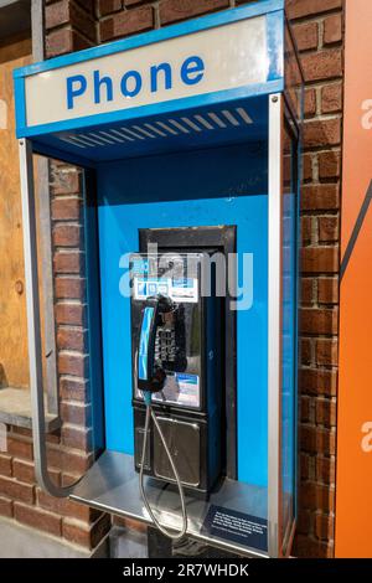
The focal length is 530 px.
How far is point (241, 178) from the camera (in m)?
1.318
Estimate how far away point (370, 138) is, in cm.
124.9
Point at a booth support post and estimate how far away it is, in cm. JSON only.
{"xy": [275, 335], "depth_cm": 101.4}
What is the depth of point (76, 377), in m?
1.549
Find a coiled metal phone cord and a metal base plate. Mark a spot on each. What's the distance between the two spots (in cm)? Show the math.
Coiled metal phone cord: pixel (174, 470), depth: about 127.4 cm
Metal base plate: pixel (165, 500), depth: about 135.5 cm
Difference in the image plane: about 10.6 cm
Depth difference = 135.5 - 127.4 = 8.1 cm
Total distance = sqrt(difference in the image plane^2 + depth difference^2) = sqrt(10.6^2 + 8.1^2) = 13.3 cm
